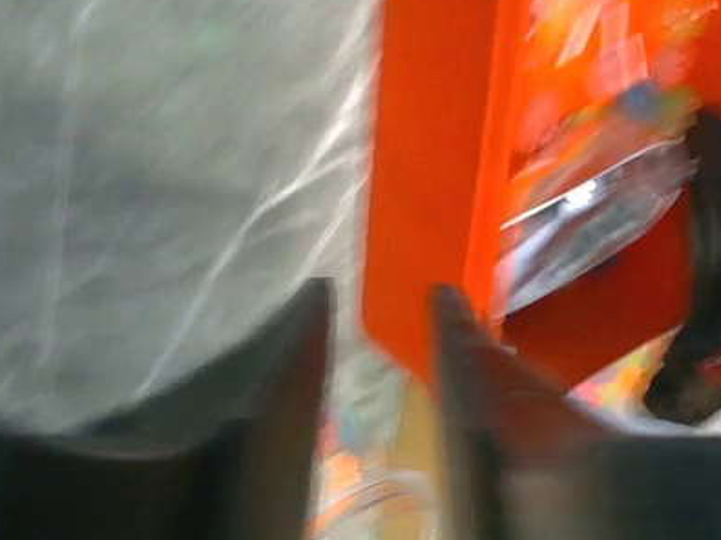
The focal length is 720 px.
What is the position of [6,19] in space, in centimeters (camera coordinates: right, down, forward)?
(-7.5, -5.4, 15.3)

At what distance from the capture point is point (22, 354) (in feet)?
0.62

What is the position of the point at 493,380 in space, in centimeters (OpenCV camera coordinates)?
(1.7, 1.4, 9.2)

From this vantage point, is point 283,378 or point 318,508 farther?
point 318,508

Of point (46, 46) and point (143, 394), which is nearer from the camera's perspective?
point (46, 46)

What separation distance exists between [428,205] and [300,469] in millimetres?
118

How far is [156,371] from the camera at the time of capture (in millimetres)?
217

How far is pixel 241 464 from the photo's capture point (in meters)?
0.07

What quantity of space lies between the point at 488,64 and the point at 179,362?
0.12m

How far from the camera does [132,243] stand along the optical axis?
194 millimetres

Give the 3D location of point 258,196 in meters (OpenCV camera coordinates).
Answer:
(-0.030, -0.022, 0.212)

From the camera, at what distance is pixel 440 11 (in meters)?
0.19

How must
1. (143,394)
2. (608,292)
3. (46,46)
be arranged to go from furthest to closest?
(608,292), (143,394), (46,46)

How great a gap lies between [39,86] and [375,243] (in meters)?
0.12

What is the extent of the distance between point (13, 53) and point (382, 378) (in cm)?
17.7

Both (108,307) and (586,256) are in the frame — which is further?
(586,256)

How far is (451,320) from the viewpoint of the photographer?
11.8 cm

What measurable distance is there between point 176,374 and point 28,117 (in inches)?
3.54

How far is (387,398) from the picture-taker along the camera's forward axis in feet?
0.96

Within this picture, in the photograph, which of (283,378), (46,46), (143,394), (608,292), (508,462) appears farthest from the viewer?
(608,292)

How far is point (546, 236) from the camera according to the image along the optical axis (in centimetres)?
26.5

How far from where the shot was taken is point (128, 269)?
19.7 cm

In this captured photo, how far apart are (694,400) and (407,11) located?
0.465ft
